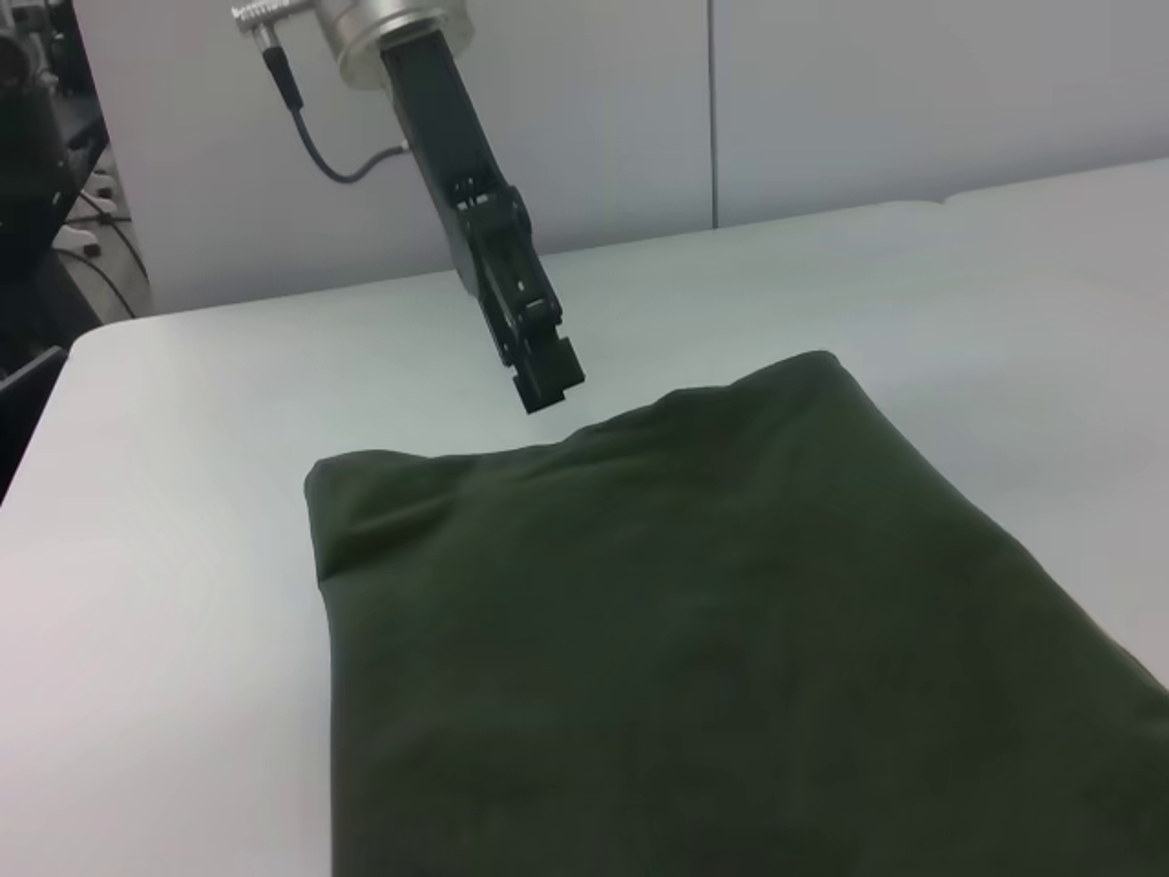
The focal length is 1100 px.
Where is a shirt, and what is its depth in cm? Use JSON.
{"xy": [695, 640], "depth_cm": 36.5}
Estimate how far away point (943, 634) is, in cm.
35.9
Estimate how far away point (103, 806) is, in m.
0.328
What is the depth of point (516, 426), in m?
0.531
